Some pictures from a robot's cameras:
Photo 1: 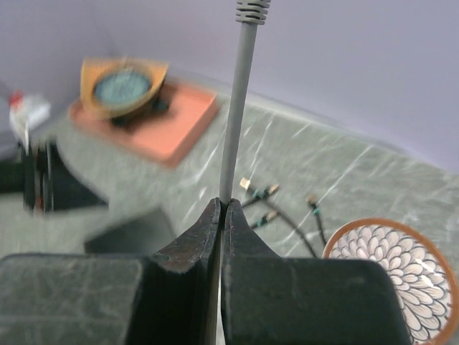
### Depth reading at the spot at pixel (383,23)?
Around 18.1 inches.

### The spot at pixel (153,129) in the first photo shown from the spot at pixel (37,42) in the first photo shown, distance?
Around 14.8 inches.

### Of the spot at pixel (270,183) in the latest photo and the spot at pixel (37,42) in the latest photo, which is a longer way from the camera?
The spot at pixel (37,42) in the latest photo.

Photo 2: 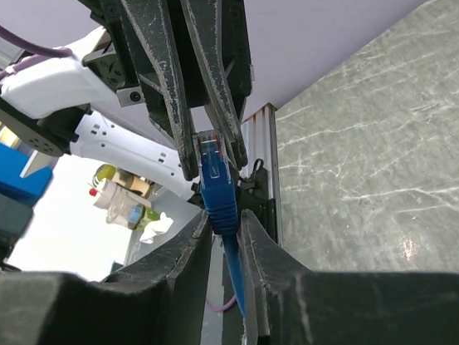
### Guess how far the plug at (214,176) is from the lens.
Around 4.9 inches.

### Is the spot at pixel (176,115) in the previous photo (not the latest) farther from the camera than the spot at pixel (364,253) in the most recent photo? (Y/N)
Y.

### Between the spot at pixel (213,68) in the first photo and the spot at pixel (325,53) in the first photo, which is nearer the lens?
The spot at pixel (325,53) in the first photo.

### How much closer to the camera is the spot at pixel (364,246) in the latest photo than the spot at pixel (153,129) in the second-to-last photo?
11.2 inches.

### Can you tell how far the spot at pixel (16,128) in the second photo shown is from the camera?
Around 17.1 inches.

